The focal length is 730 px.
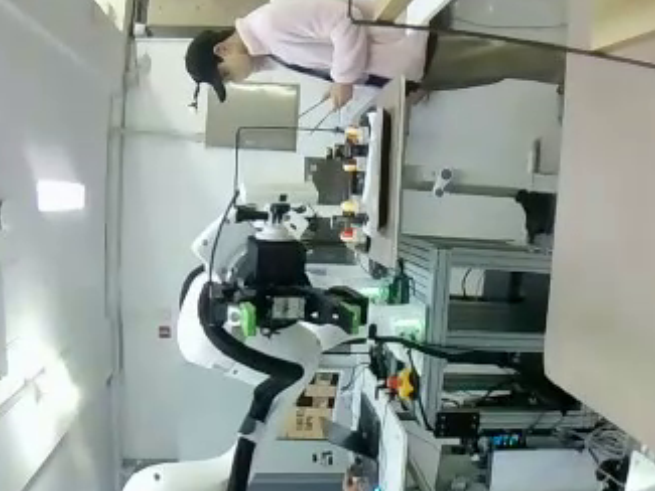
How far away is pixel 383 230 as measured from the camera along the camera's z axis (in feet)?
7.58

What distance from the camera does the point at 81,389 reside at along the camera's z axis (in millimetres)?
4509

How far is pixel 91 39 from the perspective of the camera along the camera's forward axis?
4696 millimetres

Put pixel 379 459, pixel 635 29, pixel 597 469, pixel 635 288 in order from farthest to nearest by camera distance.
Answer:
pixel 379 459 > pixel 597 469 > pixel 635 288 > pixel 635 29

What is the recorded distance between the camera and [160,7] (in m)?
5.27

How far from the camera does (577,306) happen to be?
92.3cm

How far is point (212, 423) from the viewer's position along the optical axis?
19.886 ft

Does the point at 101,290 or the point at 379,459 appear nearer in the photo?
the point at 379,459

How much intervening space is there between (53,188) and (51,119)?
40.5cm

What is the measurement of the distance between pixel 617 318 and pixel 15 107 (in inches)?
136.46

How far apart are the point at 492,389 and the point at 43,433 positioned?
246.8cm

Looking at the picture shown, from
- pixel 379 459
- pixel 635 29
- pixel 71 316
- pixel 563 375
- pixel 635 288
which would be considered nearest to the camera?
pixel 635 29

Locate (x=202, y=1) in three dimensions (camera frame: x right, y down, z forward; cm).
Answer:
(-96.0, -187.0, 527.3)

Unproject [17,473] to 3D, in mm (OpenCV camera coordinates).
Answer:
(-1592, 1098, 3311)

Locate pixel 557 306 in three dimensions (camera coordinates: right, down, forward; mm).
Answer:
(325, 83, 990)

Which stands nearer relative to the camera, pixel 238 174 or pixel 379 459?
pixel 379 459

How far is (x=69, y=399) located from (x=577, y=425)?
3.08 m

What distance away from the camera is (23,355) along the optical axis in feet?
11.90

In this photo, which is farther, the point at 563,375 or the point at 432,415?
the point at 432,415

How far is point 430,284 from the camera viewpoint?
2.32 metres

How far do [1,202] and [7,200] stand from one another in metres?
0.06

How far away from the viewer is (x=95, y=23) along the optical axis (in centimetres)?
476.2

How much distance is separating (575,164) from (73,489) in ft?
13.41
